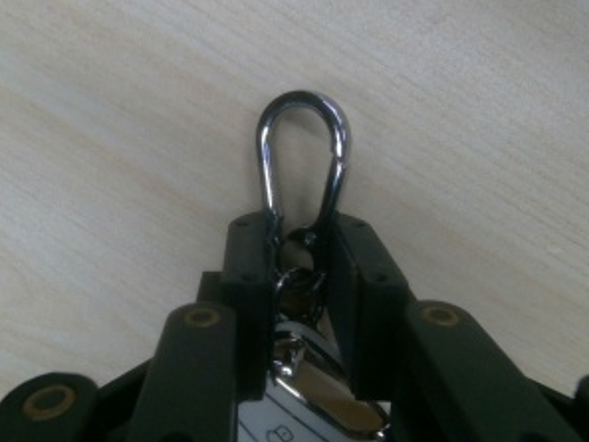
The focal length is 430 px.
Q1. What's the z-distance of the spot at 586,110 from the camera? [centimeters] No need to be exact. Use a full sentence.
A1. The spot at 586,110 appears at a camera distance of 10 centimeters.

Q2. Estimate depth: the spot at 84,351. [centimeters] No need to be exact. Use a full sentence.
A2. From where the picture was taken, the spot at 84,351 is about 11 centimeters away.

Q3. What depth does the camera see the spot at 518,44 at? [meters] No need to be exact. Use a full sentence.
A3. The estimated depth of the spot at 518,44 from the camera is 0.10 meters.

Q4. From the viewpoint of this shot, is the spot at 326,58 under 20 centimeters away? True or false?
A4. True.

